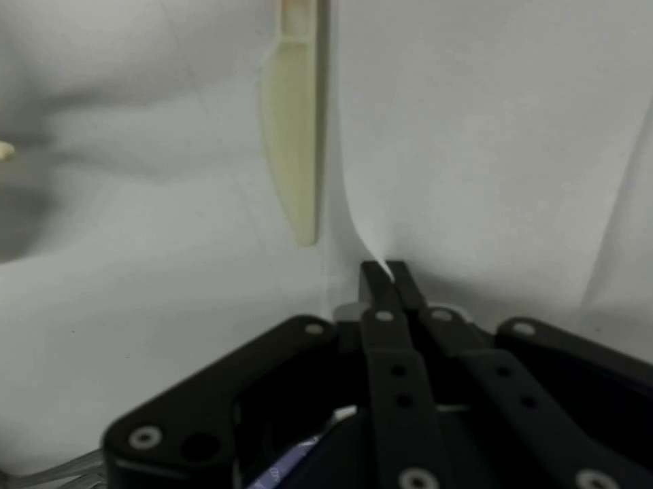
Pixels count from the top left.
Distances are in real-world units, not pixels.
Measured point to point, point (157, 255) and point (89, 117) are 6 centimeters apart.
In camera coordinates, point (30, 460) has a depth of 29 centimeters.
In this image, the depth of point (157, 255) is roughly 19 centimeters.
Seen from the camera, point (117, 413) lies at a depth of 25 centimeters.
